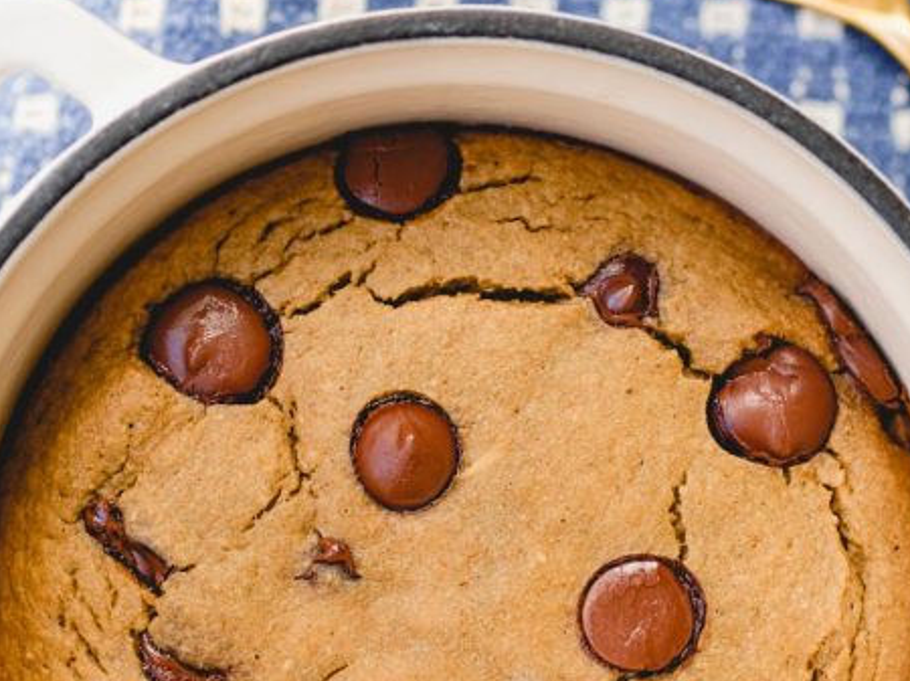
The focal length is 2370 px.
What would you say the width of the melted chocolate chip near <215, 342> is? Answer in centimeters. Format: JSON
Answer: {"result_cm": 1.3}
Looking at this photo, what's the depth of the melted chocolate chip near <215, 342>? Answer in centimeters. Format: JSON
Answer: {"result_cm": 22.8}
